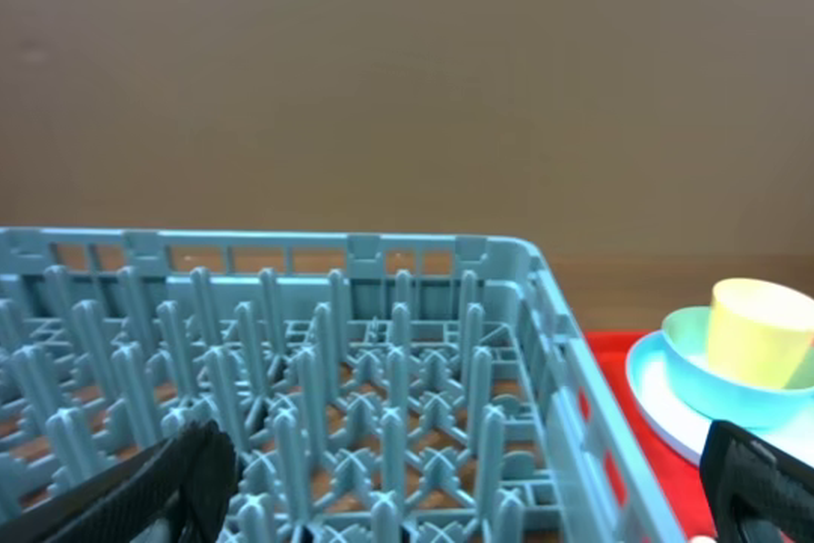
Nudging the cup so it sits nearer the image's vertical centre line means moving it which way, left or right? left
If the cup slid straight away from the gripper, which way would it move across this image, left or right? right
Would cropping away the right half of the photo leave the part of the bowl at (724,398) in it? no
